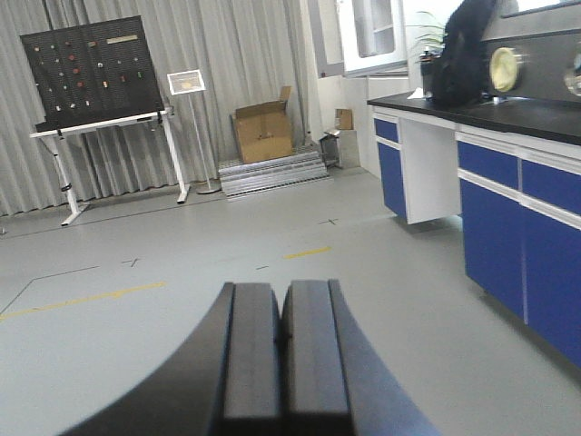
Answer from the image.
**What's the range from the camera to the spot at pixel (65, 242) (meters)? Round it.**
Approximately 3.54 meters.

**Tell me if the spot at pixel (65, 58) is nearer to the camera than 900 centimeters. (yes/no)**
Yes.

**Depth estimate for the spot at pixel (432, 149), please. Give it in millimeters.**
Approximately 2370 millimeters.

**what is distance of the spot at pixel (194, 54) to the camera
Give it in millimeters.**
Approximately 4476 millimeters.

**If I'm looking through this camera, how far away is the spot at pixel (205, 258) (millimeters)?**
Approximately 2725 millimeters.

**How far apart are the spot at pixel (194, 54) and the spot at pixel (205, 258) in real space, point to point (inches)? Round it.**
Approximately 100 inches.

